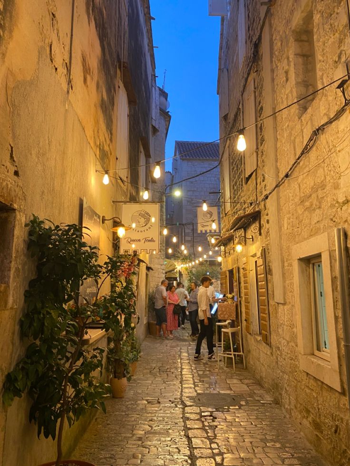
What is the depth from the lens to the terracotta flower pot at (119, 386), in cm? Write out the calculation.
Edge pixels: (116, 378), (116, 398)
True size across the line of sight ≈ 32.6 cm
Apparent size = 398 - 378 = 20 px
Focal length ≈ 370 px
Distance = focal length × true size / apparent size = 370 × 32.6 / 20 = 603.1 cm
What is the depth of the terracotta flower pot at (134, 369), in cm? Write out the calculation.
Edge pixels: (134, 361), (133, 376)
True size across the line of sight ≈ 29.9 cm
Apparent size = √((134 - 133)² + (376 - 361)²) = 15 px
Distance = focal length × true size / apparent size = 370 × 29.9 / 15 = 737.5 cm
